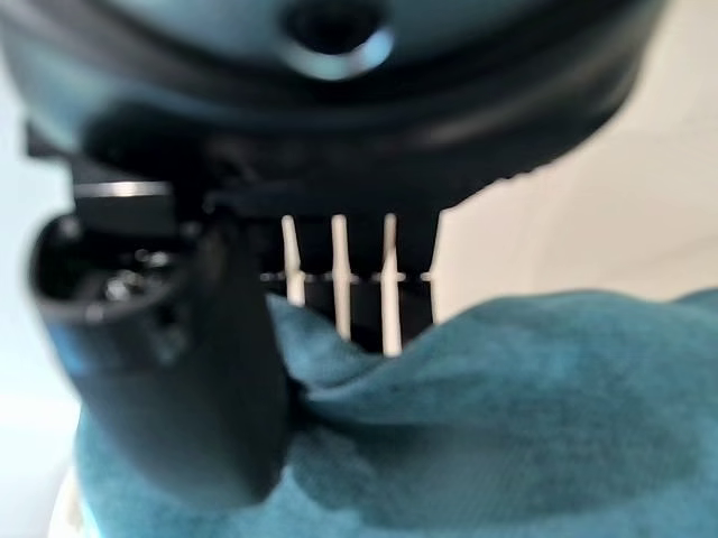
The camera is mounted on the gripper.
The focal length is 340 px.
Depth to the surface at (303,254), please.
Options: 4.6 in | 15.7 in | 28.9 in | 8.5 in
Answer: 4.6 in
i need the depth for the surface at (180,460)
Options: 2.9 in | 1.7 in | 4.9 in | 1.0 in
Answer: 2.9 in
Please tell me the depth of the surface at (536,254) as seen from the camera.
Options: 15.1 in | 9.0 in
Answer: 15.1 in
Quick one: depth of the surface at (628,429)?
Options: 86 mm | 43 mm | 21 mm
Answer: 86 mm
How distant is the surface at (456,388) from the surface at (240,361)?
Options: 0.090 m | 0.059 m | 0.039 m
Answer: 0.059 m
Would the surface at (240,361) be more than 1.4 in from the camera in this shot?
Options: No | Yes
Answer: Yes
